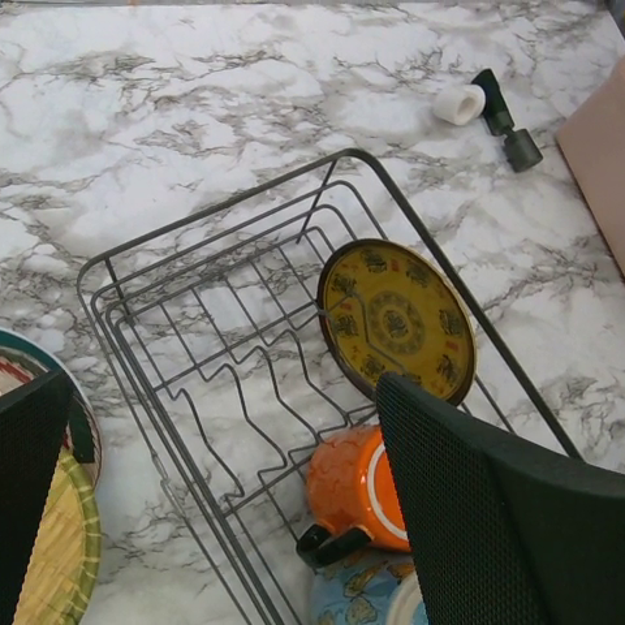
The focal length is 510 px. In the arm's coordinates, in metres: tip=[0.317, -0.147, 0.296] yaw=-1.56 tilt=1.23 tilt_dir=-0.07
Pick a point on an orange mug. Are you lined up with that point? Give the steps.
Orange mug: pixel (352, 495)
Going straight down, the gripper lands at: (162, 458)
Offset right in the image ≈ 0.118 m
Offset up in the image ≈ -0.029 m
Image right, in the arm's axes = (cos(yaw), sin(yaw)) = (cos(-1.56), sin(-1.56)) = (0.011, -1.000)
Image up, in the arm's axes = (-sin(yaw), cos(yaw)) = (1.000, 0.011)
Move = offset right · image right + offset up · image up = 0.118 · (0.011, -1.000) + (-0.029) · (1.000, 0.011) = (-0.028, -0.118) m
New position = tip + move = (0.317, -0.147) + (-0.028, -0.118) = (0.289, -0.265) m
Distance to move = √((-0.028)² + (-0.118)²) = 0.121 m
Lined up (within 0.02 m)? 0.121 ≥ 0.02, so no
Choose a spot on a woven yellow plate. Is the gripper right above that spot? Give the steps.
Woven yellow plate: pixel (63, 569)
Going straight down, the gripper lands at: (162, 458)
Offset right in the image ≈ -0.063 m
Offset up in the image ≈ -0.074 m
Image right, in the arm's axes = (cos(yaw), sin(yaw)) = (cos(-1.56), sin(-1.56)) = (0.011, -1.000)
Image up, in the arm's axes = (-sin(yaw), cos(yaw)) = (1.000, 0.011)
Move = offset right · image right + offset up · image up = -0.063 · (0.011, -1.000) + (-0.074) · (1.000, 0.011) = (-0.075, 0.062) m
New position = tip + move = (0.317, -0.147) + (-0.075, 0.062) = (0.242, -0.085) m
Distance to move = √((-0.075)² + 0.062²) = 0.097 m
Lined up (within 0.02 m)? 0.097 ≥ 0.02, so no
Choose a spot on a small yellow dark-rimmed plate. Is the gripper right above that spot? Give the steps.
Small yellow dark-rimmed plate: pixel (395, 318)
Going straight down, the gripper lands at: (162, 458)
Offset right in the image ≈ 0.172 m
Offset up in the image ≈ 0.103 m
Image right, in the arm's axes = (cos(yaw), sin(yaw)) = (cos(-1.56), sin(-1.56)) = (0.011, -1.000)
Image up, in the arm's axes = (-sin(yaw), cos(yaw)) = (1.000, 0.011)
Move = offset right · image right + offset up · image up = 0.172 · (0.011, -1.000) + 0.103 · (1.000, 0.011) = (0.105, -0.171) m
New position = tip + move = (0.317, -0.147) + (0.105, -0.171) = (0.422, -0.318) m
Distance to move = √(0.105² + (-0.171)²) = 0.201 m
Lined up (within 0.02 m)? 0.201 ≥ 0.02, so no
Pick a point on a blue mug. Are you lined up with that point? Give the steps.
Blue mug: pixel (373, 586)
Going straight down, the gripper lands at: (162, 458)
Offset right in the image ≈ 0.124 m
Offset up in the image ≈ -0.082 m
Image right, in the arm's axes = (cos(yaw), sin(yaw)) = (cos(-1.56), sin(-1.56)) = (0.011, -1.000)
Image up, in the arm's axes = (-sin(yaw), cos(yaw)) = (1.000, 0.011)
Move = offset right · image right + offset up · image up = 0.124 · (0.011, -1.000) + (-0.082) · (1.000, 0.011) = (-0.081, -0.125) m
New position = tip + move = (0.317, -0.147) + (-0.081, -0.125) = (0.236, -0.272) m
Distance to move = √((-0.081)² + (-0.125)²) = 0.149 m
Lined up (within 0.02 m)? 0.149 ≥ 0.02, so no
